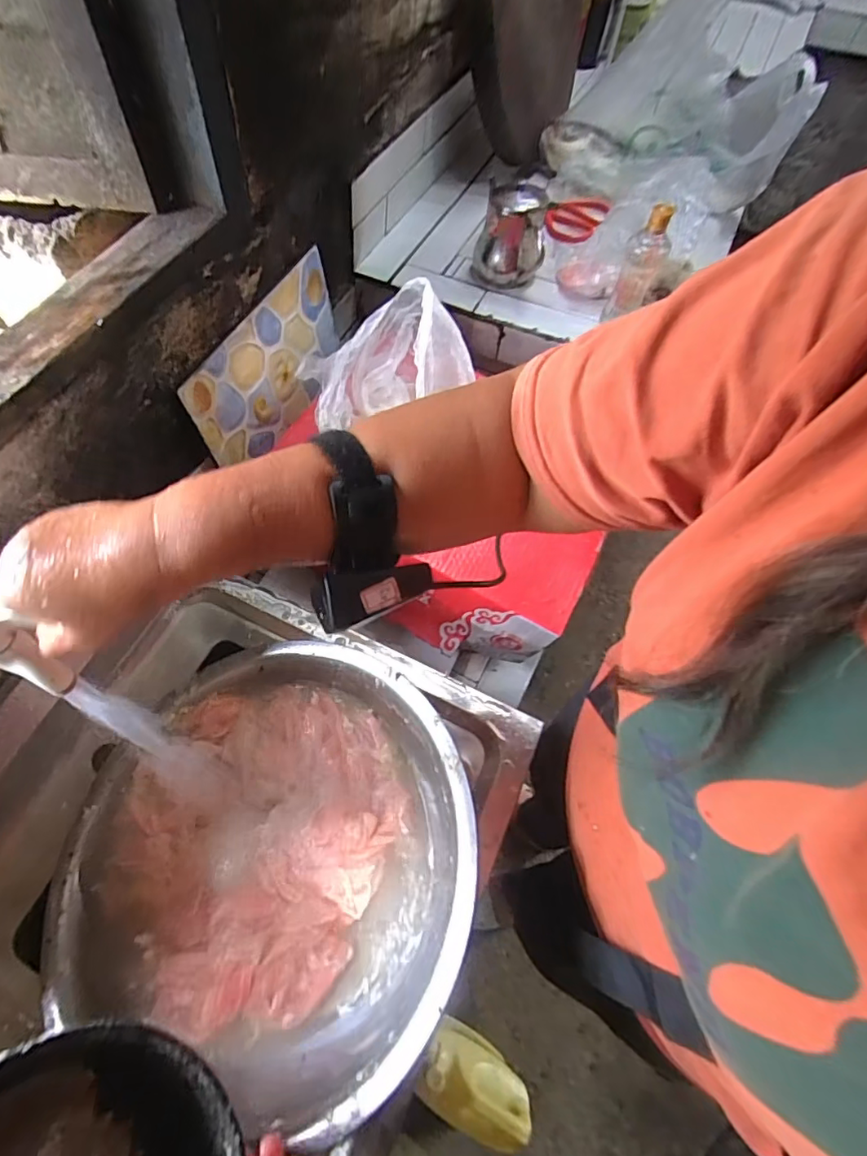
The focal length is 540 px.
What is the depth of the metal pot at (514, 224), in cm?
75.5
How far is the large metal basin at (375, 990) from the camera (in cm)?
48.8
